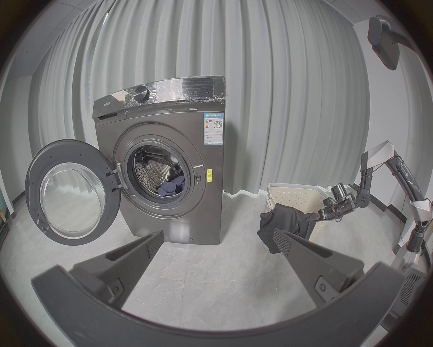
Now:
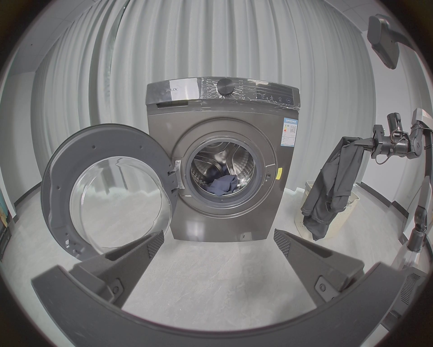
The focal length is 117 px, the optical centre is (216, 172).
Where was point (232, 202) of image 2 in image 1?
[172, 203]
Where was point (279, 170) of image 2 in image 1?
[209, 172]
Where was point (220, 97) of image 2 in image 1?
[138, 104]
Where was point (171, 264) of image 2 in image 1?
hidden
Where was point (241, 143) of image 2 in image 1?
[164, 145]
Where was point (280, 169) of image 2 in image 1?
[209, 170]
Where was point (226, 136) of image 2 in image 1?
[148, 139]
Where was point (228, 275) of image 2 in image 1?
[170, 275]
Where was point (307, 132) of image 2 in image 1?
[281, 129]
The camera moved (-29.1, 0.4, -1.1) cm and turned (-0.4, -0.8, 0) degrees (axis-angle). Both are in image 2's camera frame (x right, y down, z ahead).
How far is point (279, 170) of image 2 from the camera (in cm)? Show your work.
In image 1: (209, 172)
Lens distortion: too large to triangulate
Depth ≈ 46.4 cm
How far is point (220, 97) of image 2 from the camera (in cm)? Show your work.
In image 1: (138, 104)
Lens distortion: too large to triangulate
Depth ≈ 34.9 cm
